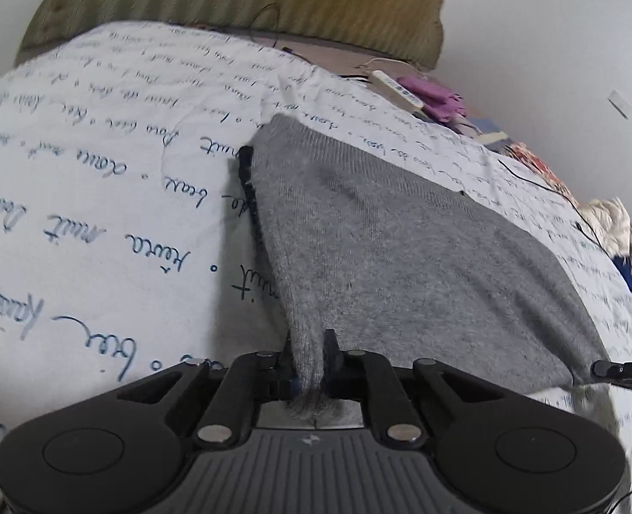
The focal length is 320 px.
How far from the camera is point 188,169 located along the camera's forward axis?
0.231 metres

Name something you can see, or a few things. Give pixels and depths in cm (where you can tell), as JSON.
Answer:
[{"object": "bed", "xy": [97, 216], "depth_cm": 17.0}, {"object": "dark band", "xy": [244, 167]}]

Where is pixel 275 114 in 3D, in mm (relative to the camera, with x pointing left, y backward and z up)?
(44, -328, 156)

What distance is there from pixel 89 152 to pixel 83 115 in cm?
6.4

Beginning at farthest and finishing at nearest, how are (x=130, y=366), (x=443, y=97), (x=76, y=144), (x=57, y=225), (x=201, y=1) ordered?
(x=443, y=97), (x=201, y=1), (x=76, y=144), (x=57, y=225), (x=130, y=366)

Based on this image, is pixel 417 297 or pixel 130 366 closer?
pixel 130 366

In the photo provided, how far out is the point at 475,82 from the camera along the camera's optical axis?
162.3 centimetres

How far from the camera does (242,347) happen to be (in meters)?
0.162

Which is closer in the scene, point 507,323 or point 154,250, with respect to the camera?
point 154,250

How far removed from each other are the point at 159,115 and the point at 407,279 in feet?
0.872

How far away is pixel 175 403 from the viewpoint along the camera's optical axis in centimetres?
6.8

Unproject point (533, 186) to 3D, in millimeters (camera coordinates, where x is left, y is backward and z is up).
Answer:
(-532, -645, 173)

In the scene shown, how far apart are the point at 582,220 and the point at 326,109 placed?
0.669m

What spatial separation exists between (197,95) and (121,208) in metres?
0.195

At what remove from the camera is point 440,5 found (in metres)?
1.216

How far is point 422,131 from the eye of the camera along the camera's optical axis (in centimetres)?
51.6

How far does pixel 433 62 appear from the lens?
1.668 metres

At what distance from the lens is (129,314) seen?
14.5 centimetres
